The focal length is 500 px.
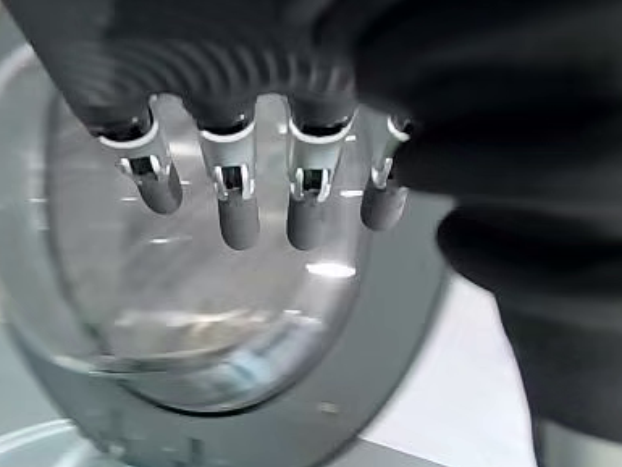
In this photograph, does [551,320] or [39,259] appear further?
[39,259]

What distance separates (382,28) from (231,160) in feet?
0.27

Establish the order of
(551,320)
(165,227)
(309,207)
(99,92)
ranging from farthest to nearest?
(165,227) > (309,207) > (99,92) > (551,320)

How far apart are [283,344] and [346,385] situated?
0.158ft

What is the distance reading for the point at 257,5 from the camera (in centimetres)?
7.2

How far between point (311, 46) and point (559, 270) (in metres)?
0.05

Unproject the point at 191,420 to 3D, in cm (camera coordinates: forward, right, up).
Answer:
(35.0, -8.8, -13.7)

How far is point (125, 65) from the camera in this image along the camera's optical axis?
3.38 inches

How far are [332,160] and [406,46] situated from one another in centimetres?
8.8

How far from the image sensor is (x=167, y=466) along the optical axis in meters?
0.36

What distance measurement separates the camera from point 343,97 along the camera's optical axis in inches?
3.86

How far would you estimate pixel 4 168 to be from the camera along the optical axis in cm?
34.8

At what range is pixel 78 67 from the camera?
0.09 metres

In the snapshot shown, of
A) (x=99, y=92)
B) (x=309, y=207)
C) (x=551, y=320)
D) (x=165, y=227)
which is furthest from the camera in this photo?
(x=165, y=227)

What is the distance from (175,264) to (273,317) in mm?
80

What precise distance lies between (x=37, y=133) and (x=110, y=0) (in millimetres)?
319

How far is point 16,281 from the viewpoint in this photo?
36.2 cm

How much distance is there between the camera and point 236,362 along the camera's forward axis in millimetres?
333

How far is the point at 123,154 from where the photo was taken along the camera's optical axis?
135 millimetres

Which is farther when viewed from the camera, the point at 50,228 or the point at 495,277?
the point at 50,228

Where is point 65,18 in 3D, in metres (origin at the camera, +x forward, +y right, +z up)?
(0.078, -0.037, 0.032)

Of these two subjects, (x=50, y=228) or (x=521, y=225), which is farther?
(x=50, y=228)

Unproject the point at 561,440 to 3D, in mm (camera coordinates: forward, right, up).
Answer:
(69, 35, -29)
